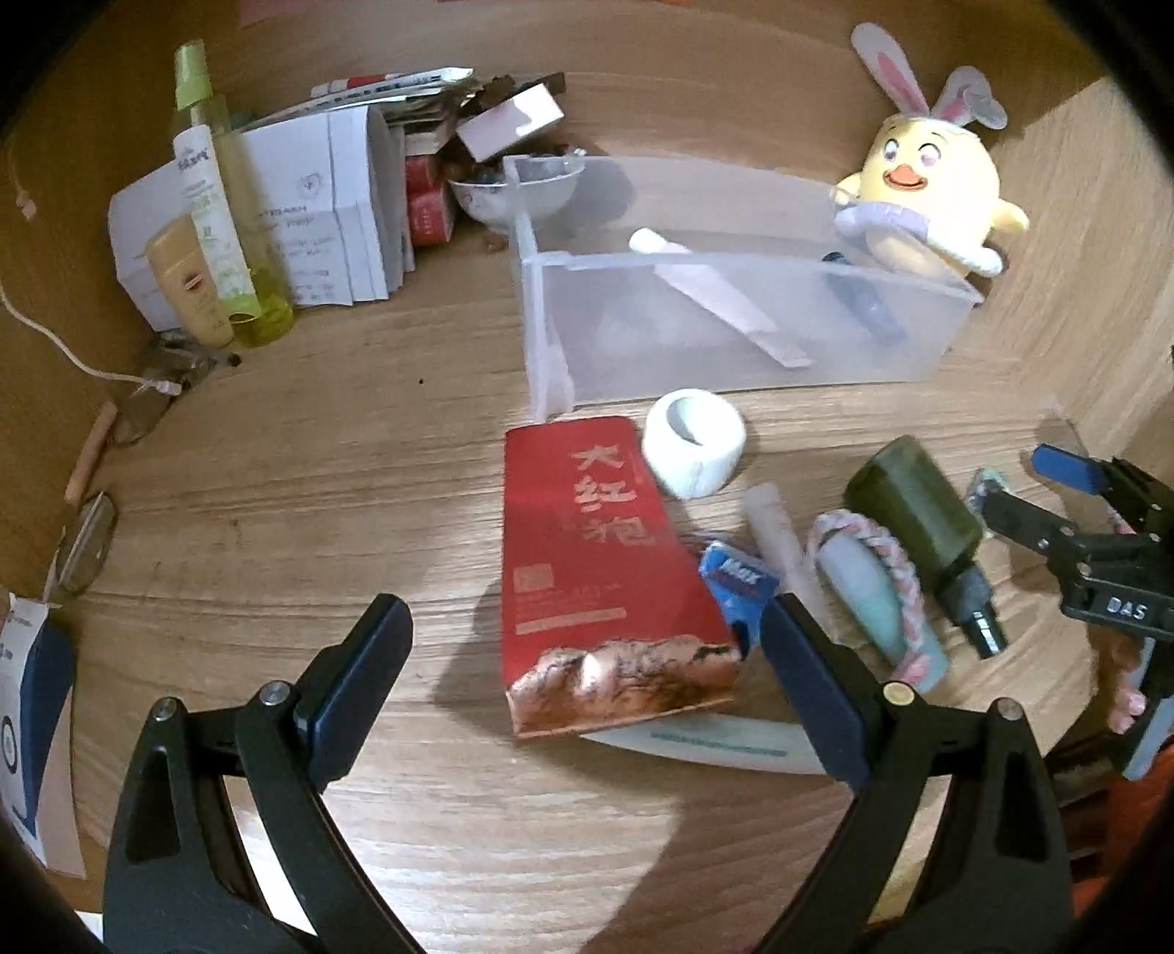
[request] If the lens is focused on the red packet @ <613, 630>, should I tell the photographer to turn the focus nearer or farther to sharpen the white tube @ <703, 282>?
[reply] farther
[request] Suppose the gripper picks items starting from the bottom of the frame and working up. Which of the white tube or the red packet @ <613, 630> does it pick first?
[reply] the red packet
